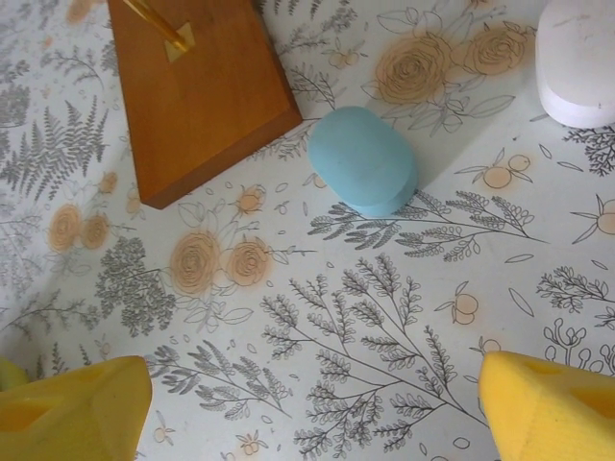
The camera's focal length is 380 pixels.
Answer: to be horizontally centred in the photo, the white charging case located at (575,36) moves left.
Looking at the image, the light blue charging case located at (359,156) is positioned relative to the white charging case located at (575,36) in this vertical direction: down.
Relative to the light blue charging case located at (359,156), the white charging case located at (575,36) is on the right in the image.
